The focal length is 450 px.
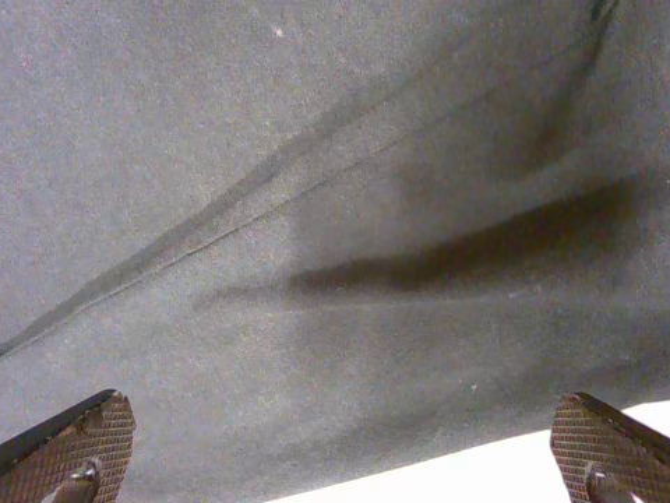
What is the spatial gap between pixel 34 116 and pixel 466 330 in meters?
0.208

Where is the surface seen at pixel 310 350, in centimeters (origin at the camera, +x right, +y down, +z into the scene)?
(-1.0, 4.3, 19.6)

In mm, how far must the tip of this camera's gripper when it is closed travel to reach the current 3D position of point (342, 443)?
126

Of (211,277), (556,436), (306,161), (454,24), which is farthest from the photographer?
(211,277)

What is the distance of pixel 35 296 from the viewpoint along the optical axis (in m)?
0.243

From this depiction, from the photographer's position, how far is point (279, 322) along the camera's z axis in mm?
197

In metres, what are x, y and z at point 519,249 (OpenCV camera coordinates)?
(0.064, -0.001, 0.154)

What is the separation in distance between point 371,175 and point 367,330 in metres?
0.063

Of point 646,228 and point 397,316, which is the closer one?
point 646,228

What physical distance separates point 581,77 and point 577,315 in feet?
0.257

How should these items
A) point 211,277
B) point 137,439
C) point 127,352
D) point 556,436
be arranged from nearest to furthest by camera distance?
point 556,436
point 211,277
point 127,352
point 137,439

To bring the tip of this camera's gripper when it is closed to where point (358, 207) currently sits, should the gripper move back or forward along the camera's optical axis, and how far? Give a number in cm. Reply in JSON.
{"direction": "forward", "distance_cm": 7.3}

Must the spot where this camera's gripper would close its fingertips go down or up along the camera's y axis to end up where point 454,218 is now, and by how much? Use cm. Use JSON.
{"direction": "up", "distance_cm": 4.6}

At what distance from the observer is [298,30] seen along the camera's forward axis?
15.4 centimetres

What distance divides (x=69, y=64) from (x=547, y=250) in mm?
201

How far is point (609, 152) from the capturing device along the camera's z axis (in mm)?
136

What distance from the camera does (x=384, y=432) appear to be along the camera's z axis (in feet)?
0.651

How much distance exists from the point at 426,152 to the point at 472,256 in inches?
1.58

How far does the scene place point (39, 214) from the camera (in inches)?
8.74

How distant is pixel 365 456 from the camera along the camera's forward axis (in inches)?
8.12

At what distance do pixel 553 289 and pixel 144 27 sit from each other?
0.585ft

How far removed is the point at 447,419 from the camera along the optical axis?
18.6 centimetres

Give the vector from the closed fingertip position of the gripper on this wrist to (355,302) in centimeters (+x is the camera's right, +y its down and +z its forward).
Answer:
(0.7, -1.4, 8.6)

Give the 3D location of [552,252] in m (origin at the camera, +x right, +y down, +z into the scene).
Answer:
(0.073, 0.000, 0.151)

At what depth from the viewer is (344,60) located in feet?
0.500

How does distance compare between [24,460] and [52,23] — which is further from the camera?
[52,23]

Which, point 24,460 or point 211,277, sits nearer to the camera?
point 24,460
